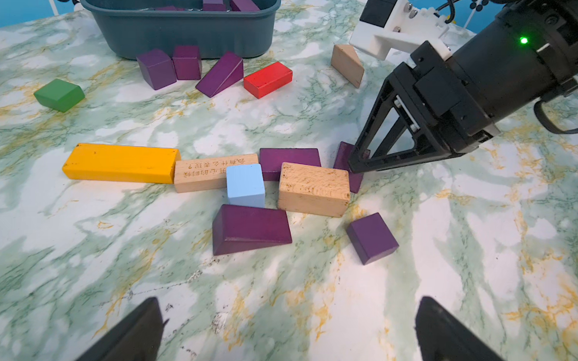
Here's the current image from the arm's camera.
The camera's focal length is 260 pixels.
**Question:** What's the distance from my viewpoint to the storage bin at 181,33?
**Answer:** 31.3 centimetres

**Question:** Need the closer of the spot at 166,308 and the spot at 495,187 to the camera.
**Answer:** the spot at 166,308

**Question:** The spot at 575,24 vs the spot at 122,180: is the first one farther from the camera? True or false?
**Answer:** false

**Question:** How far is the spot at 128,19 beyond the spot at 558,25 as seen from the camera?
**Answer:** 14.4 centimetres

